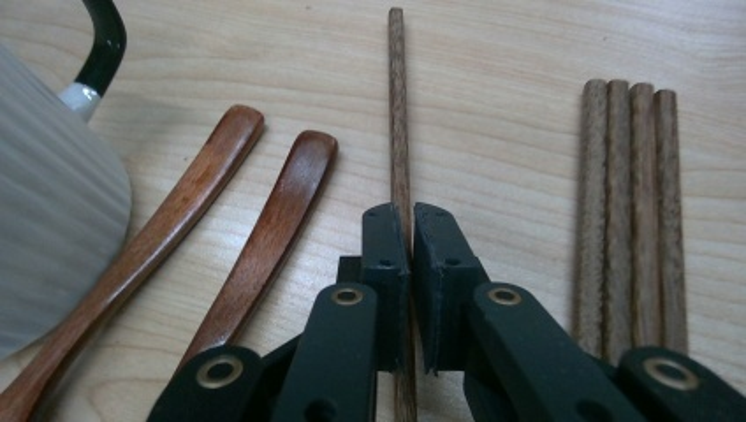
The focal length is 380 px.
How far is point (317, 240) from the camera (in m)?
0.123
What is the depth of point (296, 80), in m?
0.159
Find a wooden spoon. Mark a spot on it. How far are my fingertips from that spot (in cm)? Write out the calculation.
Where the fingertips would meet: at (401, 233), depth ≈ 11.2 cm
Wooden spoon: at (234, 136), depth ≈ 13.8 cm
Ahead = object depth - fingertip depth = 13.8 - 11.2 = 2.6 cm
Right of the fingertips ≈ -5.8 cm
Down from the fingertips ≈ -3.4 cm
Total distance = sqrt(ahead^2 + right^2 + down^2) = sqrt(2.6^2 + (-5.8)^2 + (-3.4)^2) = 7.2 cm
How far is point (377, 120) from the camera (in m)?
0.145
